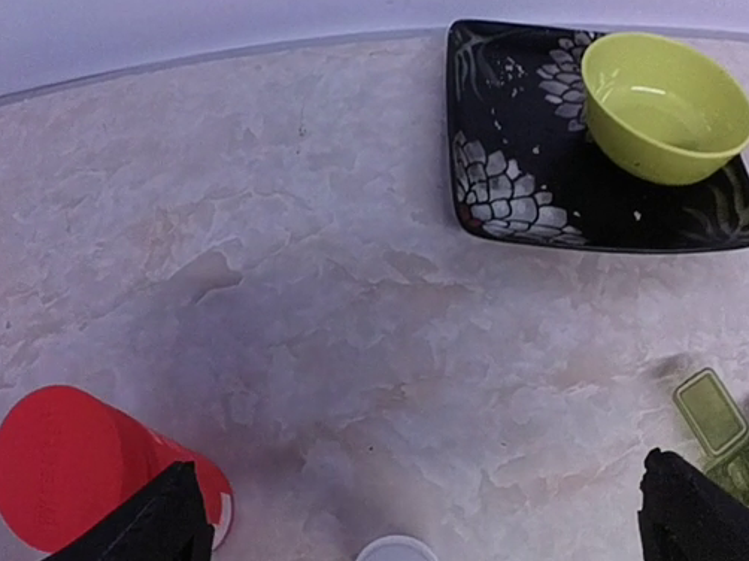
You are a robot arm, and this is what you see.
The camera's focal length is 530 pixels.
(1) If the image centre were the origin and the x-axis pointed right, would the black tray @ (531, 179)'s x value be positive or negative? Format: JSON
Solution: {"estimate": "positive"}
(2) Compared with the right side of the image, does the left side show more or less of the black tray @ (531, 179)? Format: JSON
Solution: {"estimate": "less"}
